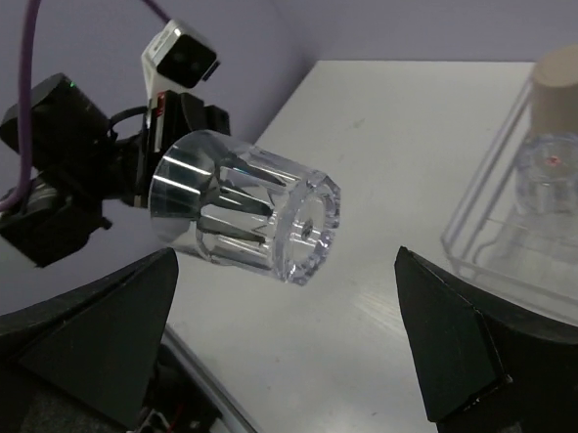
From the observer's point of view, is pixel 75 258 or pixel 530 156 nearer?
pixel 530 156

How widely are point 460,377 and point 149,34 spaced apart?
0.811 metres

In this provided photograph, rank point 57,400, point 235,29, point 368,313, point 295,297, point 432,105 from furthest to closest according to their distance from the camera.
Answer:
point 235,29 > point 432,105 > point 295,297 > point 368,313 > point 57,400

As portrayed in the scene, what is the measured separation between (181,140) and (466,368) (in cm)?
19.3

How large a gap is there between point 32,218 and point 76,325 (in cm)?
29.0

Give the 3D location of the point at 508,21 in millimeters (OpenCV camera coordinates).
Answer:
(336, -300, 570)

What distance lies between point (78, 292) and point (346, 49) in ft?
2.879

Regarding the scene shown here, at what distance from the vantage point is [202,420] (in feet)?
1.882

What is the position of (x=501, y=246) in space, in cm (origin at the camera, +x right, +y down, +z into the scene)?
(26.9, 3.8, 47.8)

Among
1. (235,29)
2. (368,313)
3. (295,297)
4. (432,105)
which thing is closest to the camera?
(368,313)

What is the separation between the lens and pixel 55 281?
2.468 ft

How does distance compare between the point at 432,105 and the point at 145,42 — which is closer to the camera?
the point at 432,105

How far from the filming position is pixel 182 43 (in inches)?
11.66

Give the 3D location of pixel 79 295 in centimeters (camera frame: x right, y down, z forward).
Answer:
(-5.3, 2.0, 9.9)

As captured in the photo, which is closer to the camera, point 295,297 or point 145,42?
point 295,297

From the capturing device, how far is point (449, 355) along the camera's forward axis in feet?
0.311

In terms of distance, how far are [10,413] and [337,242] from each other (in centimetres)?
56.6

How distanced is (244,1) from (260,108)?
238 mm

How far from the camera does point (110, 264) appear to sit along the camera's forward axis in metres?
0.814

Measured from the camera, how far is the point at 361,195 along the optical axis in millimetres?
646

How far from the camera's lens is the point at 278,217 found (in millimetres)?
195

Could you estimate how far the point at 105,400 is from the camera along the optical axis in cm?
9.9

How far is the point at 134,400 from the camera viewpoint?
11.5 cm
